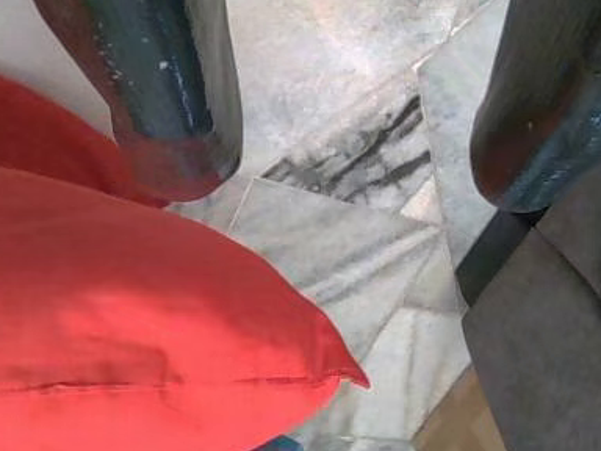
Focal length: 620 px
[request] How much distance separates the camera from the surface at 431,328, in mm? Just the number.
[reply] 964
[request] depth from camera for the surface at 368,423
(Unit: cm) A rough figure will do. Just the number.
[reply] 107
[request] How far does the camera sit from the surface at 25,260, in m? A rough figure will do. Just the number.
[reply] 0.26
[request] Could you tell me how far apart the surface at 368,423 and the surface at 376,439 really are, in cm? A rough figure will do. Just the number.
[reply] 5
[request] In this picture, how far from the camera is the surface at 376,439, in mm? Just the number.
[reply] 1097
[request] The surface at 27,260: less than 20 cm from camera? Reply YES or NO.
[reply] NO
